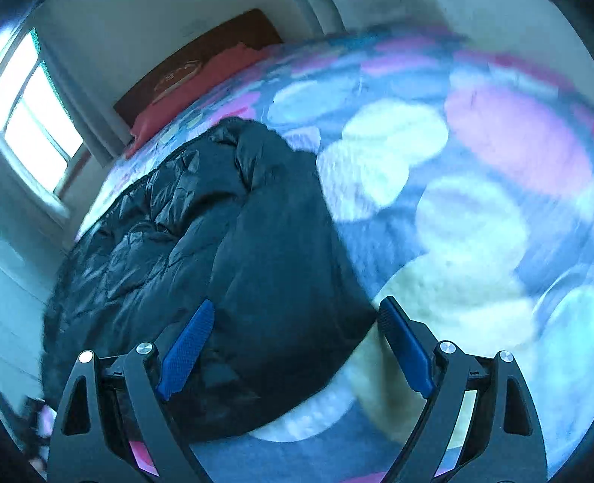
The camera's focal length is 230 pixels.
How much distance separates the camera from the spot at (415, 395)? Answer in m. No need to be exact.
0.08
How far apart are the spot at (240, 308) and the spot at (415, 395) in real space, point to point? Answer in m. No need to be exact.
0.10
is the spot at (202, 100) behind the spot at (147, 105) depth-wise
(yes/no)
No
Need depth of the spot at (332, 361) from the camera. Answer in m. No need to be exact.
0.10
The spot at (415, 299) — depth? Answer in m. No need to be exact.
0.11
